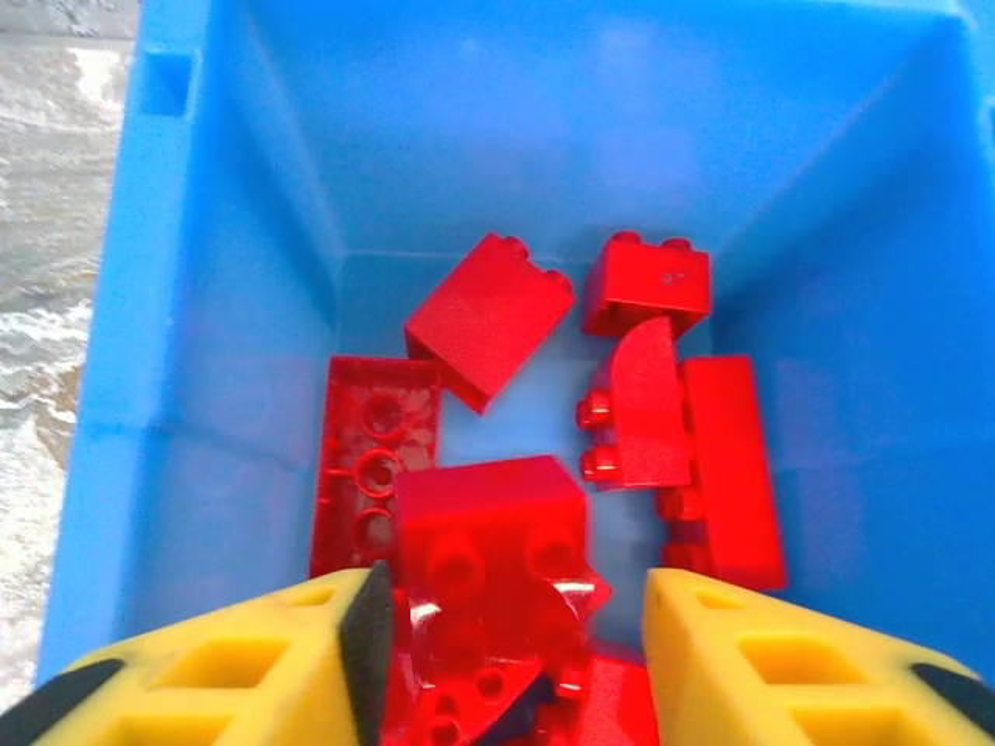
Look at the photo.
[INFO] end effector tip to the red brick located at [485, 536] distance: 23 millimetres
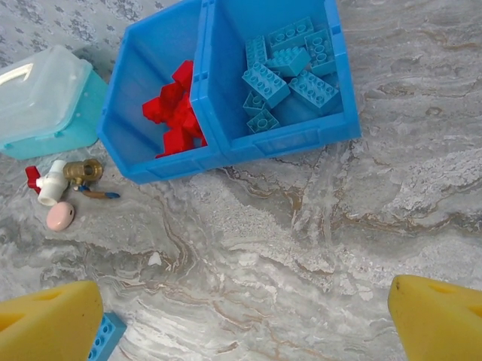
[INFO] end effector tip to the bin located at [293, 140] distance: 249 millimetres
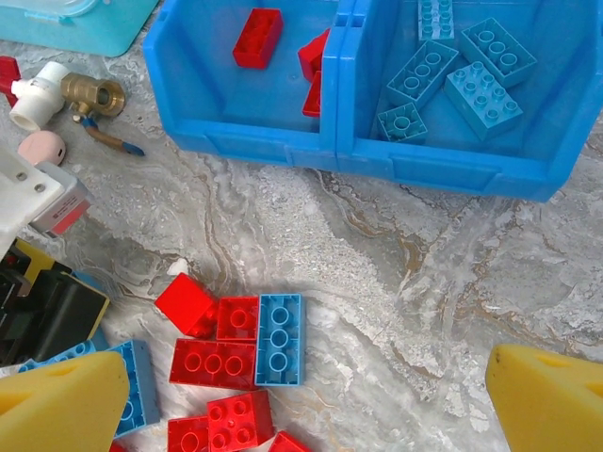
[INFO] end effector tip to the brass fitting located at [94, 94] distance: 396 millimetres
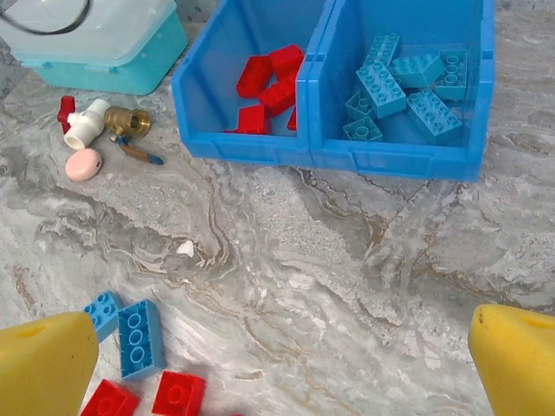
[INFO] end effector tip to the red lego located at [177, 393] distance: 269 millimetres
